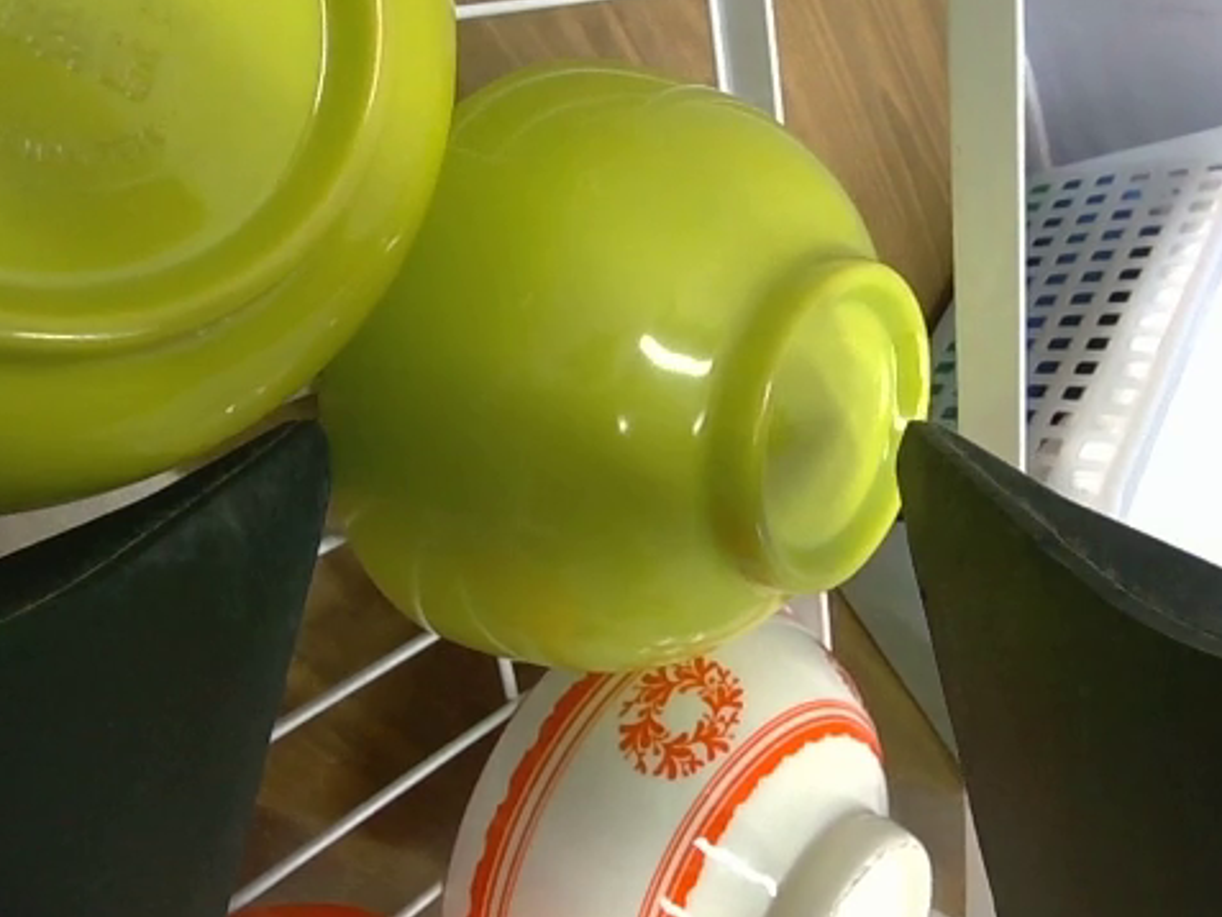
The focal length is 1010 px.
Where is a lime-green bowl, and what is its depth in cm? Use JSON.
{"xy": [618, 408], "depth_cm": 13.4}
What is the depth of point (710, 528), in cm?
14.2
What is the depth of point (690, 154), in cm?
14.5
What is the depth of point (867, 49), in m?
0.335
